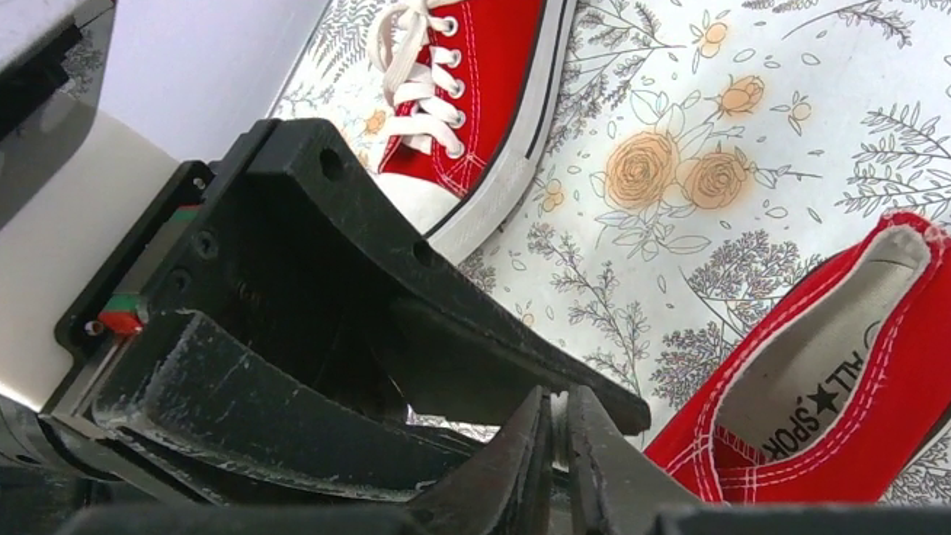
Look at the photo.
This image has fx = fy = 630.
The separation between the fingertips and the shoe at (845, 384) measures 8.6 cm.
